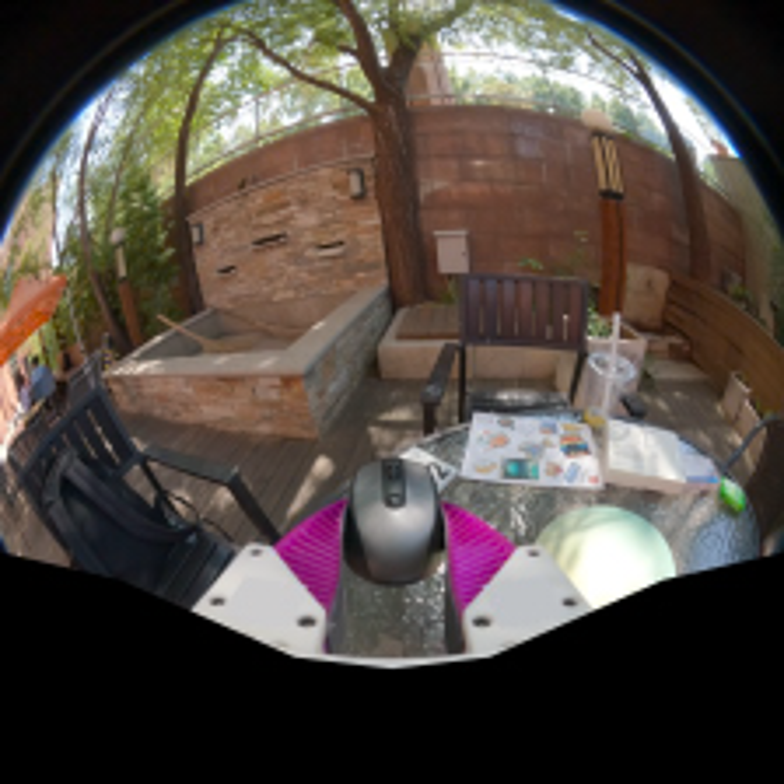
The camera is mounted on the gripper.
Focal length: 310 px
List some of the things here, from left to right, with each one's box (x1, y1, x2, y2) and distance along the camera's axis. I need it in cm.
black outdoor chair: [420, 273, 588, 434]; 101.2 cm
white utility box: [434, 231, 469, 276]; 276.4 cm
sticker sheet: [462, 413, 606, 490]; 43.5 cm
green object: [536, 504, 676, 609]; 23.9 cm
wooden lamp post: [581, 108, 626, 315]; 163.7 cm
clear plastic cup: [584, 354, 637, 427]; 38.1 cm

